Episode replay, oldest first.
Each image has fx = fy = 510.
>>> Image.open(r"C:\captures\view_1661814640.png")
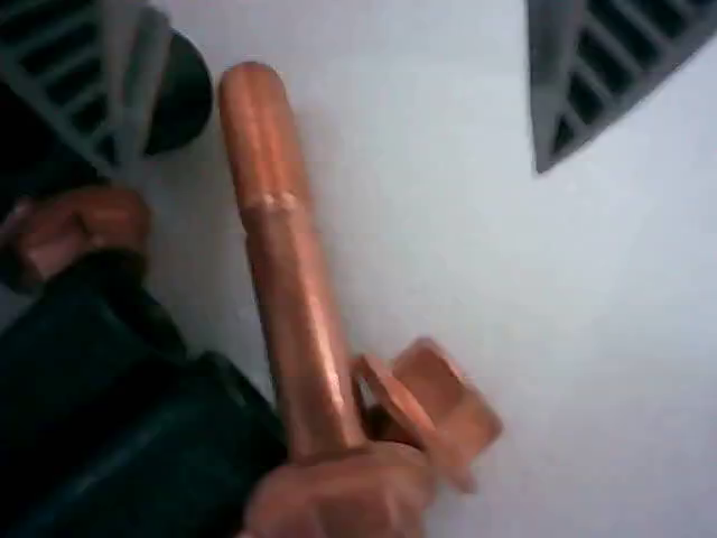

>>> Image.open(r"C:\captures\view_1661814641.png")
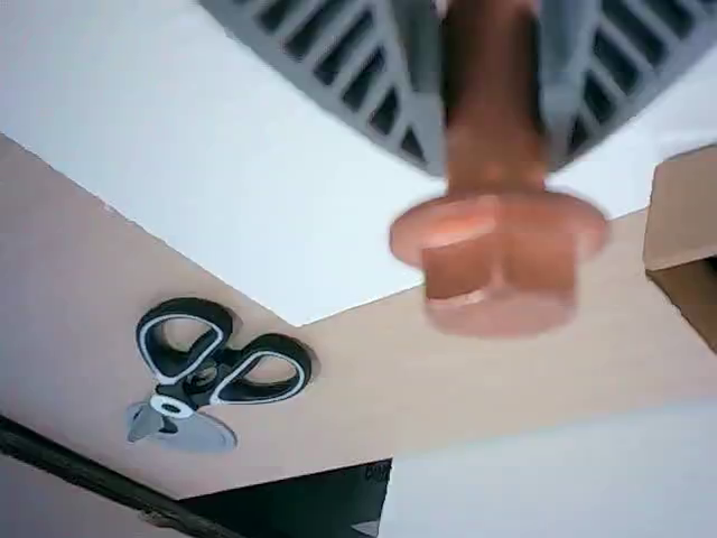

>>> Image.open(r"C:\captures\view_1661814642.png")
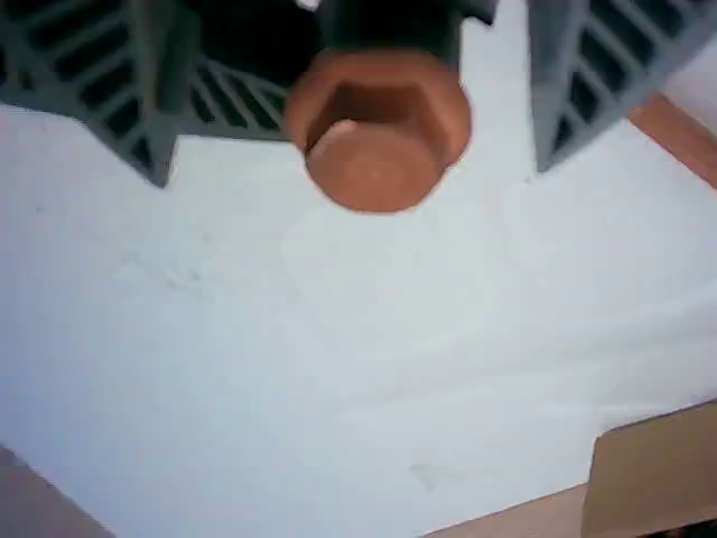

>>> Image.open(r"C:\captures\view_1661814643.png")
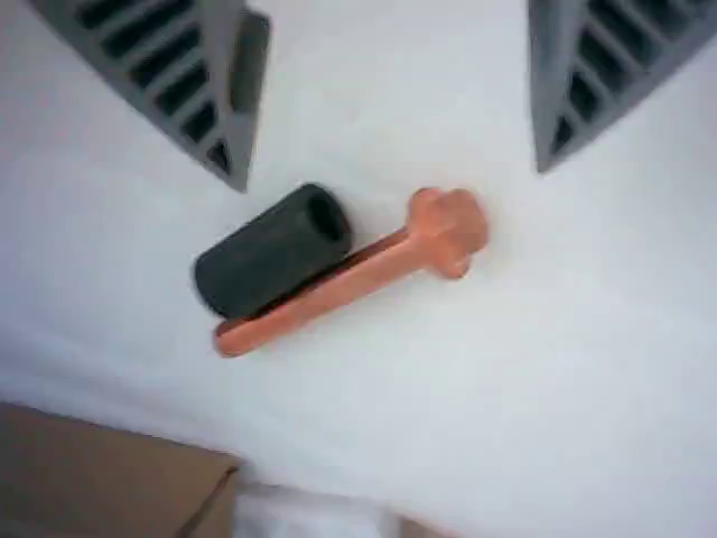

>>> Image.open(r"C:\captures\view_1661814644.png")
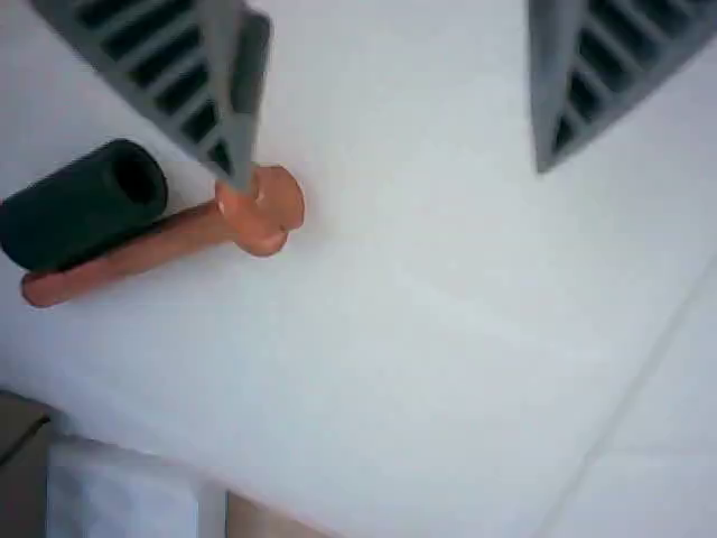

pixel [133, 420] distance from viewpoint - 0.185 m
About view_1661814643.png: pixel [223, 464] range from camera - 0.192 m
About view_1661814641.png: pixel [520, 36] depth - 0.084 m
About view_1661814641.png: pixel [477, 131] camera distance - 0.083 m
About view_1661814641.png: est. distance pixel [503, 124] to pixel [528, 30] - 0.017 m
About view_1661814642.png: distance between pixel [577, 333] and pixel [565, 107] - 0.246 m
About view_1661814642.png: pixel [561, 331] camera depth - 0.309 m
